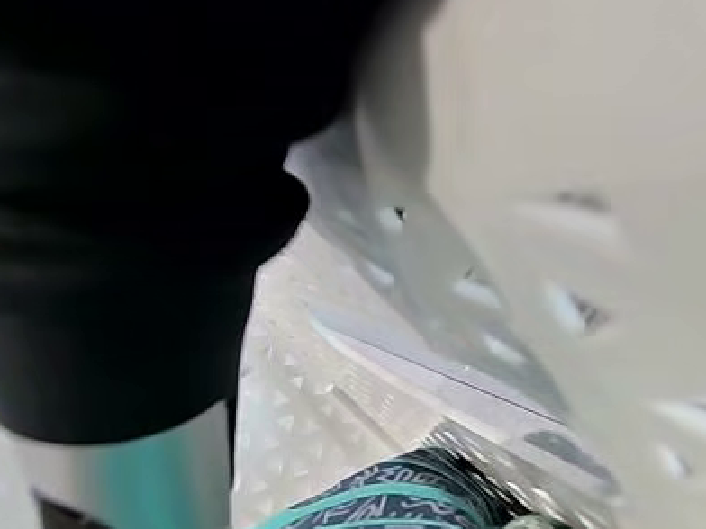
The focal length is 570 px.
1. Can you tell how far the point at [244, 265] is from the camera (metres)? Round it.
0.06
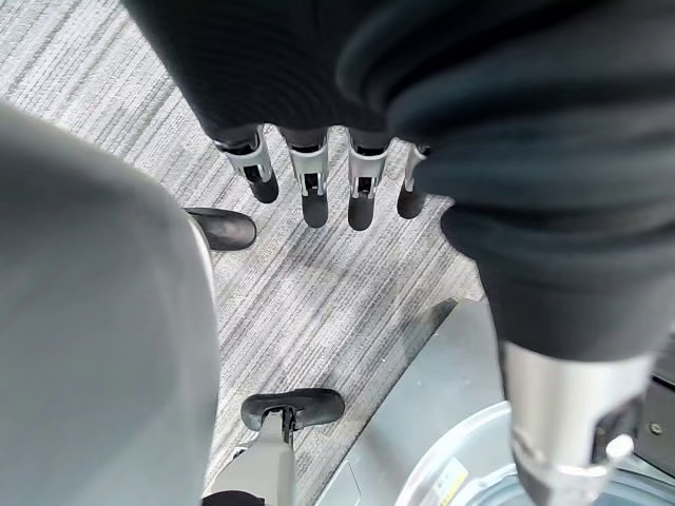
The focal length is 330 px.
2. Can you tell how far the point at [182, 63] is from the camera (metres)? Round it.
0.07
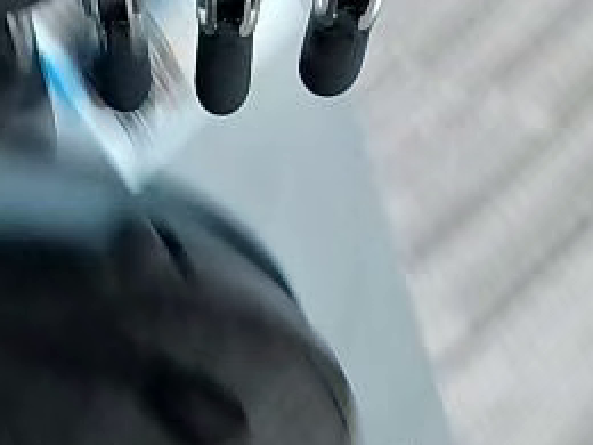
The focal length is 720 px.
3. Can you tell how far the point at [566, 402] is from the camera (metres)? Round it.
0.63
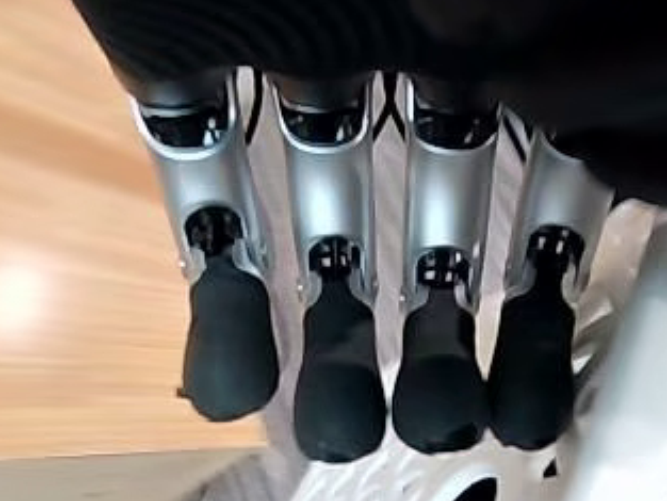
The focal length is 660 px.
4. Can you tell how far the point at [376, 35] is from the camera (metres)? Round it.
0.07
